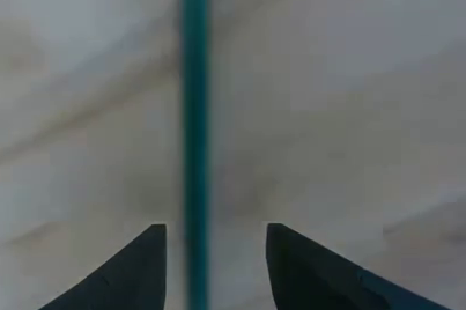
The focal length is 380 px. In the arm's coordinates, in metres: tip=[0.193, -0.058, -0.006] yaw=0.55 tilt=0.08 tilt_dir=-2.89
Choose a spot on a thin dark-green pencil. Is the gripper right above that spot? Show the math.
Thin dark-green pencil: at (193, 135)
Where the gripper would land: (215, 217)
Error right in the image ≈ -0.007 m
Error up in the image ≈ 0.027 m
Image right, in the arm's axes = (cos(yaw), sin(yaw)) = (cos(0.55), sin(0.55)) = (0.853, 0.523)
Image up, in the arm's axes = (-sin(yaw), cos(yaw)) = (-0.523, 0.853)
Move = error right · image right + error up · image up = -0.007 · (0.853, 0.523) + 0.027 · (-0.523, 0.853) = (-0.020, 0.019) m
Goal = tip + move = (0.193, -0.058) + (-0.020, 0.019) = (0.173, -0.039) m
Length of the move = √((-0.020)² + 0.019²) = 0.028 m
Lined up (within 0.02 m)? 0.028 ≥ 0.02, so no
